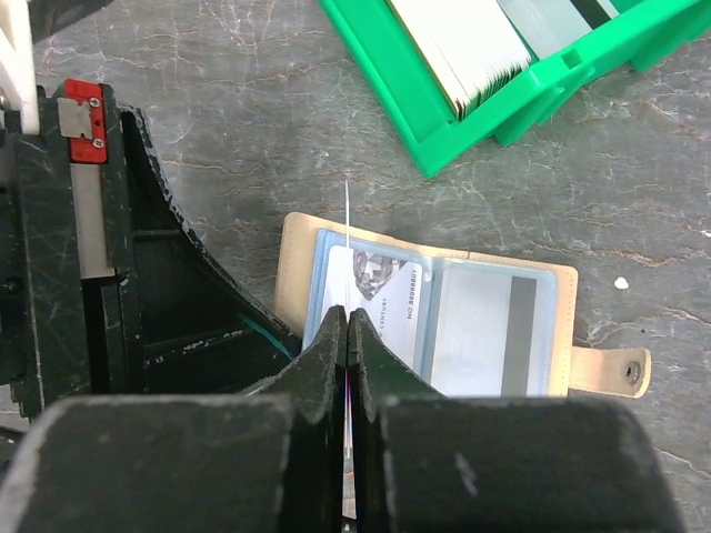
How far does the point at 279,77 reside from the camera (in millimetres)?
246

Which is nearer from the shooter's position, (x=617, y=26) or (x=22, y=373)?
(x=22, y=373)

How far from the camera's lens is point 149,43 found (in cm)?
24.9

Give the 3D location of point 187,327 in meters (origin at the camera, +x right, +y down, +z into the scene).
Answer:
(-0.057, 0.020, 0.150)

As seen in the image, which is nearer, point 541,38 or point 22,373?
point 22,373

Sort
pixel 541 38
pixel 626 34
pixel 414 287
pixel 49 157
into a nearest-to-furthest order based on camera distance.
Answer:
1. pixel 49 157
2. pixel 626 34
3. pixel 414 287
4. pixel 541 38

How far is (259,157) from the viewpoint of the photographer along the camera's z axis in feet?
0.79

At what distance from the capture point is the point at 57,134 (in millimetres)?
101

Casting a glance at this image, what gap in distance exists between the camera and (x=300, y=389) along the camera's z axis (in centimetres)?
8.3

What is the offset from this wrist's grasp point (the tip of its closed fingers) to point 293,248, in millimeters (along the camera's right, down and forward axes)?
(-25, -27, 48)

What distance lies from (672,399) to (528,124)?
16.1cm

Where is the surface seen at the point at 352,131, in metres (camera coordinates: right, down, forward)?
(-0.001, -0.076, 0.242)

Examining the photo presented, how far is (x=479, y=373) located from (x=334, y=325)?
0.390 ft

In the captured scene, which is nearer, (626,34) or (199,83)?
(626,34)

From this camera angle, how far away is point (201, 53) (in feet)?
0.81

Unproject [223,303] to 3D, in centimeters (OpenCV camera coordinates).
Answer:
(-4.8, 1.3, 16.1)

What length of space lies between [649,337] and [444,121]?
15.8cm

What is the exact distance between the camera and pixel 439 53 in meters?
0.19

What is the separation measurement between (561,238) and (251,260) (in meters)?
0.17

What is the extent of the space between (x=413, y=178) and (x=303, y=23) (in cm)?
11.1

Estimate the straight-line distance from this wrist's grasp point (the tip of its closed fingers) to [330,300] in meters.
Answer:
0.05

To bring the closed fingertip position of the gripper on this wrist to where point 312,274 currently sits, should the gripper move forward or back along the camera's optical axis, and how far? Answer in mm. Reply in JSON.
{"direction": "forward", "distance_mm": 46}

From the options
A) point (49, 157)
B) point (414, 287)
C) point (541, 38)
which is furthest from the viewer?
point (541, 38)

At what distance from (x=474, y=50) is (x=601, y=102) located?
104 mm

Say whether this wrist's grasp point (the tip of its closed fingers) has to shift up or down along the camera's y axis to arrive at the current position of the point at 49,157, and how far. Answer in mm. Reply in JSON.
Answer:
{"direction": "up", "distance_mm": 43}

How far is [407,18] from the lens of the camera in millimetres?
190

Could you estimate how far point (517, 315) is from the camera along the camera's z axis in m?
0.22
